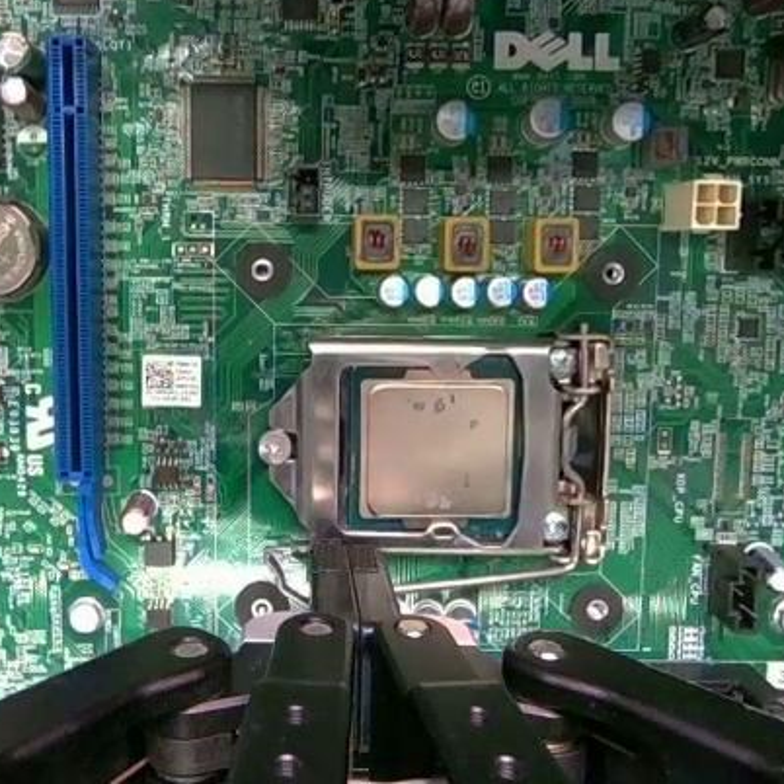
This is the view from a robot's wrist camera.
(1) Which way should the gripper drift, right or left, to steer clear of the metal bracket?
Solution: left
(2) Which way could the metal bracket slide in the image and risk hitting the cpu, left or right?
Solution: left
